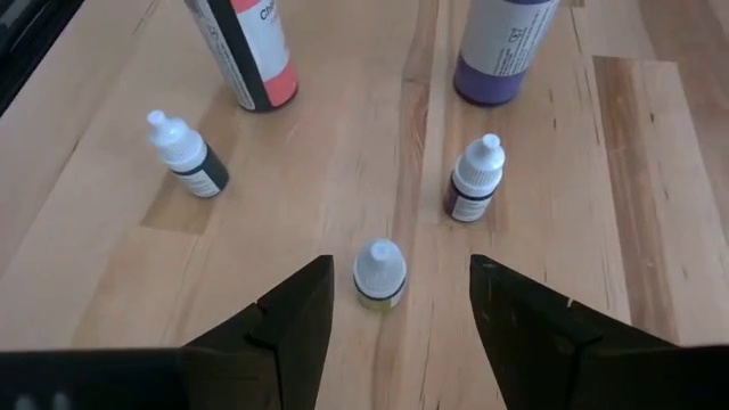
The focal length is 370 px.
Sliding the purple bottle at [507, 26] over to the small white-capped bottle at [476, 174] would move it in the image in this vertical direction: down.
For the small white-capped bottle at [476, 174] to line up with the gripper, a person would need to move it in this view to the left.
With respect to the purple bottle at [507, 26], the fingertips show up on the left side of the frame.
